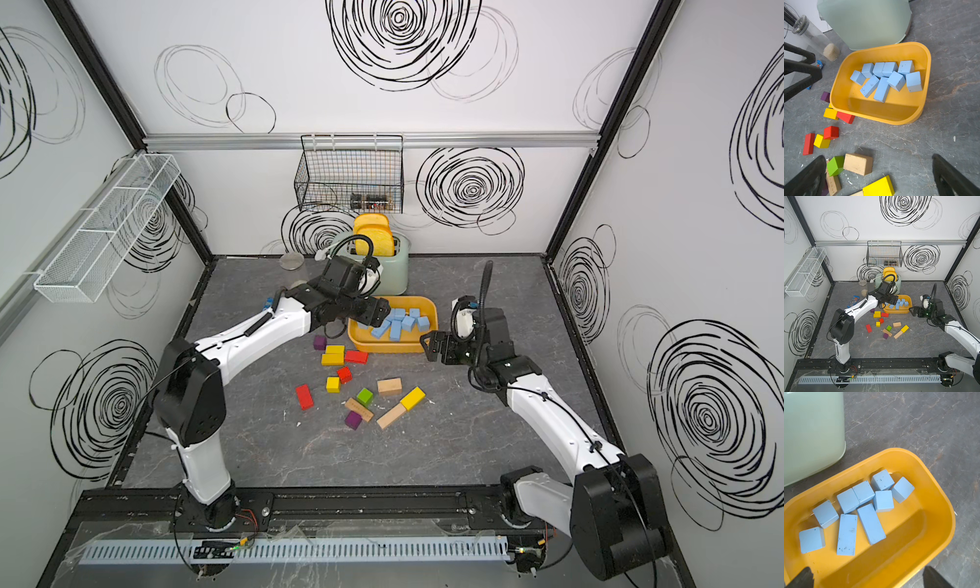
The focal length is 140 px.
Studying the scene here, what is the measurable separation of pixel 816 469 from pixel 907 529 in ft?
0.633

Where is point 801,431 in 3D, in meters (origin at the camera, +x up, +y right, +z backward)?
(0.065, -0.095, -0.158)

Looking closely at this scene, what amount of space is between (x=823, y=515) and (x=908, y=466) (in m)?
0.168

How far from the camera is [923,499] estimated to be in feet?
0.930

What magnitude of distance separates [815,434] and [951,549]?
0.297 m

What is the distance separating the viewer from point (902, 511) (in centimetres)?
28.4

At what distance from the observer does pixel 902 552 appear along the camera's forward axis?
10.07 inches

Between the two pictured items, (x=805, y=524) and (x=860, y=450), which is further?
(x=860, y=450)

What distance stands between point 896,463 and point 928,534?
0.131 meters

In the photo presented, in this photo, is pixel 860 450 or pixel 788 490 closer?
pixel 788 490

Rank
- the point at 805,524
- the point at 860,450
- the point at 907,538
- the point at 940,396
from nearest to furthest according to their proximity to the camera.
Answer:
the point at 805,524 < the point at 907,538 < the point at 860,450 < the point at 940,396

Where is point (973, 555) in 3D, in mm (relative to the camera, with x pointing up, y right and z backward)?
(-117, 172, -295)

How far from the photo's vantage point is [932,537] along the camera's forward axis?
24.7 centimetres

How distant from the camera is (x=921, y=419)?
366mm

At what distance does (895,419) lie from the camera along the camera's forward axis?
349 mm

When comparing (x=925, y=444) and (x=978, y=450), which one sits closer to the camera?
(x=925, y=444)

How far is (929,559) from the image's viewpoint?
0.204 m

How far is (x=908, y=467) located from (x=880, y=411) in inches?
6.44

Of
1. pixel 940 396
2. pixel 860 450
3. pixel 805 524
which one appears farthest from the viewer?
pixel 940 396

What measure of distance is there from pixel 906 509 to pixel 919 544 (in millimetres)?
63

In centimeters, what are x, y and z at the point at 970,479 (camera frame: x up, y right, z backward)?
(2.2, 19.6, -34.6)

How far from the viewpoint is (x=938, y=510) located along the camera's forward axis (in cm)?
26.3

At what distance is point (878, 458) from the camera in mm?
241
